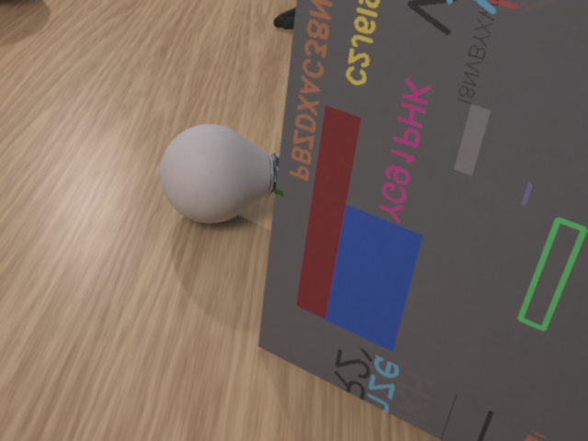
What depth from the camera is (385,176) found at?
0.14 meters

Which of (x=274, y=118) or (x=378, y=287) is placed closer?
(x=378, y=287)

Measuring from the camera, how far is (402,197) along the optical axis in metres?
0.14

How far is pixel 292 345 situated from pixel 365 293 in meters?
0.03

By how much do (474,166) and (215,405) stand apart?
84mm

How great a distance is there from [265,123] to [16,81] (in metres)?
0.11

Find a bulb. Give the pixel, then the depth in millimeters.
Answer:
(216, 173), 212 millimeters

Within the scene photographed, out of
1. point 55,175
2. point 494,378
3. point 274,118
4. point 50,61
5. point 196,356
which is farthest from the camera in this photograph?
point 50,61

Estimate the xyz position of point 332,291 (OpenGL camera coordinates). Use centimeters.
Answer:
(0.9, -1.6, -16.5)

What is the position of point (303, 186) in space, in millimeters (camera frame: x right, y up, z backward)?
(2, 8, -155)

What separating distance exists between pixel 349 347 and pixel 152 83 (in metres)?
0.19

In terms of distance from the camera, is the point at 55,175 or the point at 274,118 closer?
the point at 55,175

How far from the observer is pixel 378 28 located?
0.13 metres

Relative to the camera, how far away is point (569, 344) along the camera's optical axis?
5.45 inches

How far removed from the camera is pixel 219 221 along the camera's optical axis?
0.23 m

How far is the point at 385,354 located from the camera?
0.540 ft

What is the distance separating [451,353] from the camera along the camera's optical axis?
154mm

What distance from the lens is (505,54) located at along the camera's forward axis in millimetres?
120
